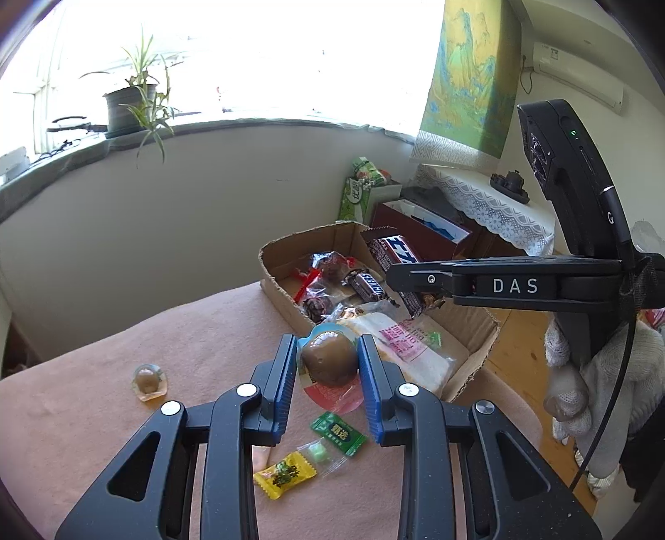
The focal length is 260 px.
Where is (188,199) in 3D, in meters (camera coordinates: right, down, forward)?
(-0.347, -0.191, 0.551)

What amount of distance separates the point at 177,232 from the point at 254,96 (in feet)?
3.32

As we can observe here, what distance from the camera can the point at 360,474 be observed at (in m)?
0.17

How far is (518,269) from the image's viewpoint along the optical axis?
7.9cm

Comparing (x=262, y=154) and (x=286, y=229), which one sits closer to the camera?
(x=262, y=154)

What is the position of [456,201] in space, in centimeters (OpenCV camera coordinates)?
(57.8, -33.3, 100.7)

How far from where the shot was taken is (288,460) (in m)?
0.17

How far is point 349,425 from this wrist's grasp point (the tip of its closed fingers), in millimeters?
123

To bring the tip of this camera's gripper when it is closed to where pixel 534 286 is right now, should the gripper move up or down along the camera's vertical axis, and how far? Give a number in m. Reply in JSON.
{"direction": "up", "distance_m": 0.030}

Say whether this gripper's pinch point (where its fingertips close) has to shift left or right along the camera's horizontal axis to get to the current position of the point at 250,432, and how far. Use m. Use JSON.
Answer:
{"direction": "left", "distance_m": 0.023}

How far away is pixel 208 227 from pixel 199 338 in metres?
0.47

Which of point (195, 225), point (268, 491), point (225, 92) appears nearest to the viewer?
point (268, 491)

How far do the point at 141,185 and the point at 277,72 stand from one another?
114.3 cm

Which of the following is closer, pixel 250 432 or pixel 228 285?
pixel 250 432

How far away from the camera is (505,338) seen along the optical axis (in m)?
0.67

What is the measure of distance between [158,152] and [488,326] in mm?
686

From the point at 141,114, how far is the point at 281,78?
1.20 meters

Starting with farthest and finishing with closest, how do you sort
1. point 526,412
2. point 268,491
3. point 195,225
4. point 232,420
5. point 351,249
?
point 195,225 > point 351,249 > point 526,412 > point 268,491 > point 232,420

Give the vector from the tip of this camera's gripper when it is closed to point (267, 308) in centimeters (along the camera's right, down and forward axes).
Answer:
(-7.3, 0.6, 17.5)

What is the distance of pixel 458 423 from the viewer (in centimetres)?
6.3

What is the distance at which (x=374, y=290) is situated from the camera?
1.047 ft

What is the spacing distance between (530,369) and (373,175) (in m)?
0.82

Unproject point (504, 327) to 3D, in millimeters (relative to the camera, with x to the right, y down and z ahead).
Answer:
(598, 178, 703)

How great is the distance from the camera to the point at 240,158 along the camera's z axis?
23.01 inches

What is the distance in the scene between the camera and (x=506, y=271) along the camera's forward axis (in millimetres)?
83

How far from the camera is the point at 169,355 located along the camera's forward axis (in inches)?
8.90

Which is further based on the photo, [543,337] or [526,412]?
[543,337]
